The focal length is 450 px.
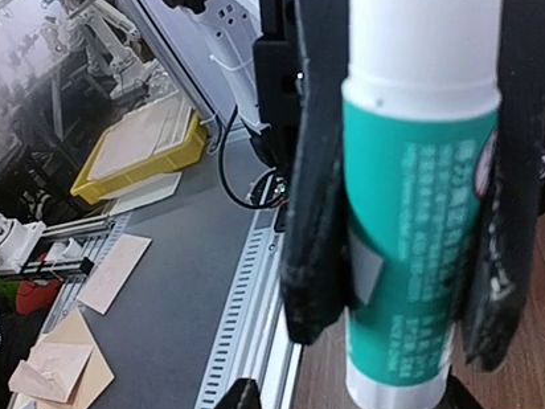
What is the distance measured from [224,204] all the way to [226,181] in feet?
0.18

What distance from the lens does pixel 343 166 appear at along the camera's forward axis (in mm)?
60

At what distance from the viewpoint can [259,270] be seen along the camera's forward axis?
23.92 inches

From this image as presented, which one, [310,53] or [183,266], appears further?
[183,266]

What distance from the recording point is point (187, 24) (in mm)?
771

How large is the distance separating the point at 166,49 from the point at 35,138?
2.53 meters

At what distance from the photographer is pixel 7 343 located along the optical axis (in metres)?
0.84

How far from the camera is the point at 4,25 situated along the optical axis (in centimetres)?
299.8

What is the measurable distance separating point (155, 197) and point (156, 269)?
19.8cm

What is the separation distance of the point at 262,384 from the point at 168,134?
0.57 meters

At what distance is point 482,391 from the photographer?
13.90 inches

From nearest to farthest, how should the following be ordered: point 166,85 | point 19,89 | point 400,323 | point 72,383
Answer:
point 400,323
point 72,383
point 166,85
point 19,89

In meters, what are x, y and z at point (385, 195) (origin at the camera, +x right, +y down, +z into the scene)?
(0.013, -0.001, 0.051)

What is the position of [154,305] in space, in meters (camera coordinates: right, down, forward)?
(-0.184, 0.156, 0.671)

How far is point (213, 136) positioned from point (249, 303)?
0.44 metres

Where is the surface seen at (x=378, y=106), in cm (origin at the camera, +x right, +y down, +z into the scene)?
(1.1, -1.1, 4.7)

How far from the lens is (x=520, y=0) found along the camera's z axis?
75 millimetres

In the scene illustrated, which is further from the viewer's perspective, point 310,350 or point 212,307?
point 212,307

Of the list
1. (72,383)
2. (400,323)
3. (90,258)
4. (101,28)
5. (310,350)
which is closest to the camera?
(400,323)

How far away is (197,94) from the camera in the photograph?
0.88 m

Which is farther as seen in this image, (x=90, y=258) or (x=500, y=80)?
(x=90, y=258)

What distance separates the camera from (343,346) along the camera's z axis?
0.47 meters
